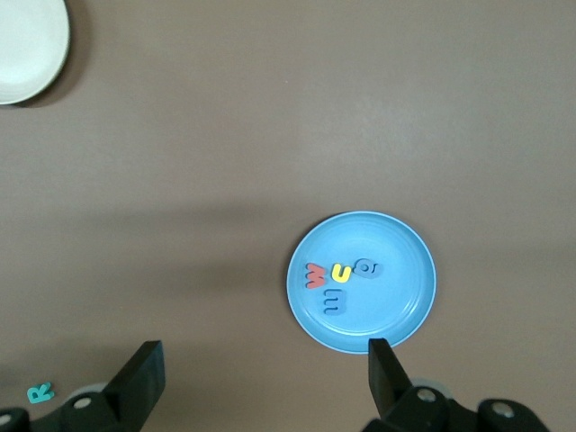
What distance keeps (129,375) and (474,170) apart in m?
0.471

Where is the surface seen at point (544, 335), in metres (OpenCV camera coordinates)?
(0.359, 0.166, 0.486)

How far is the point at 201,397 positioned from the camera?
1.715 feet

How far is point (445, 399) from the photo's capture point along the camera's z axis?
4.04 inches

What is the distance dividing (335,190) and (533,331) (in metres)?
0.344

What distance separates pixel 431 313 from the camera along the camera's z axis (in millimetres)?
489

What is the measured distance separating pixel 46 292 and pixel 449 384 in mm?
607

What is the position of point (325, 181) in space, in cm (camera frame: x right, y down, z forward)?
(4.8, -4.9, 47.2)

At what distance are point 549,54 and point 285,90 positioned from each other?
33.8 cm

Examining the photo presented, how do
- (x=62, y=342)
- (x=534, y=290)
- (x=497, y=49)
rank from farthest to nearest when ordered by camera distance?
(x=62, y=342) → (x=534, y=290) → (x=497, y=49)

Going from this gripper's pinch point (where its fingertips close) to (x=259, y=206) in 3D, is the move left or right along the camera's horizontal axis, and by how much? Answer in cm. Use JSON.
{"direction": "left", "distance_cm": 3.1}

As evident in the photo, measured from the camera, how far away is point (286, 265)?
489 millimetres

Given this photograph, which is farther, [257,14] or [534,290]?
[534,290]

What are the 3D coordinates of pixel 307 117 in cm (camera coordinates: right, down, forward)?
(2.3, -13.3, 46.2)

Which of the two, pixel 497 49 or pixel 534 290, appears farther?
pixel 534 290

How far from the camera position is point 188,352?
51.4 centimetres

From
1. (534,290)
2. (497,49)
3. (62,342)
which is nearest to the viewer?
(497,49)

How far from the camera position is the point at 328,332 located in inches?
19.19

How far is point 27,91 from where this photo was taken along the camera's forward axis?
462mm

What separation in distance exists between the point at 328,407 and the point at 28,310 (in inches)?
18.50

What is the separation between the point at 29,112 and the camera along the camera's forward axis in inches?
18.81

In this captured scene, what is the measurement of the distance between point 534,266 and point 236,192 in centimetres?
42.2

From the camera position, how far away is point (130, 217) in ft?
1.609

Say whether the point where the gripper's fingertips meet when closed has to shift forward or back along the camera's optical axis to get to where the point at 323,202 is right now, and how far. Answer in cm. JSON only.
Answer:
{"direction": "forward", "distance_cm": 31.2}

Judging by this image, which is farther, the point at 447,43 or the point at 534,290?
the point at 534,290

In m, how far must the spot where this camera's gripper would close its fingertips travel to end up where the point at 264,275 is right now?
0.331

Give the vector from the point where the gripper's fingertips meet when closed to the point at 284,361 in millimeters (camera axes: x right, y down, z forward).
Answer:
(3, 151, 345)
